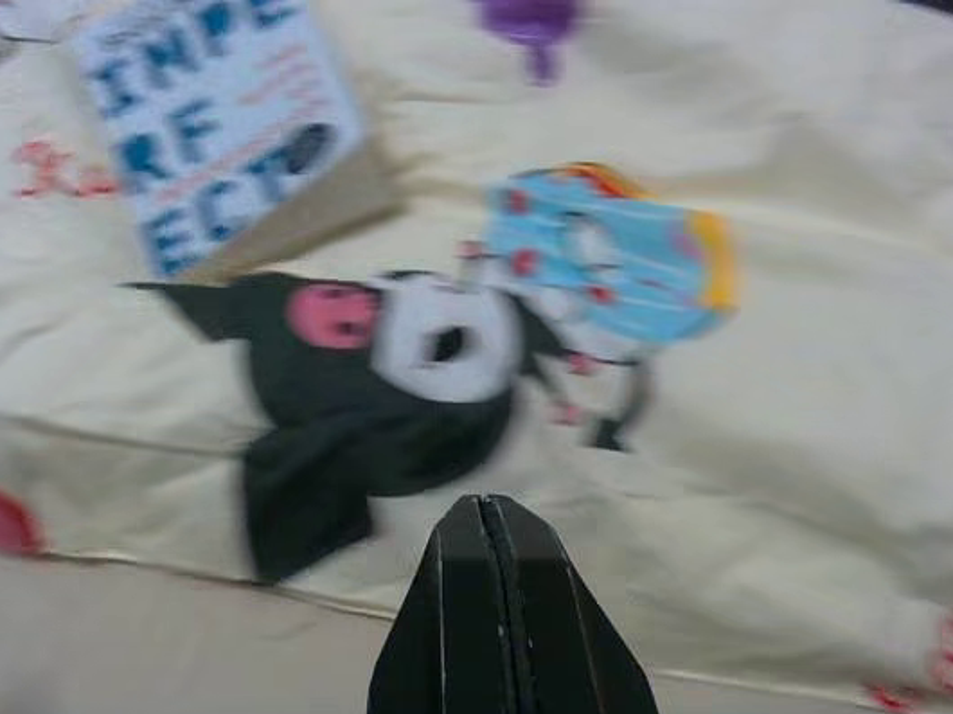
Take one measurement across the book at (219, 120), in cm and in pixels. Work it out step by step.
Physical size: about 13.8 cm
Opposite edges: (116, 158), (342, 76)
Size in pixels = sqrt((342 - 116)^2 + (158 - 76)^2) = 240 px
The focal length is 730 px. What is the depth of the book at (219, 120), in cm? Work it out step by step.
Distance = focal length * physical size / size in pixels = 730 * 13.8 / 240 = 42.0 cm
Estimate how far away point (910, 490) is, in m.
0.302
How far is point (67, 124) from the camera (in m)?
0.424
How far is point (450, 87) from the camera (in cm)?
41.9
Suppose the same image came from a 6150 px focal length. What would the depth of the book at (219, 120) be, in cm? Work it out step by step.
Distance = focal length * physical size / size in pixels = 6150 * 13.8 / 240 = 353.6 cm
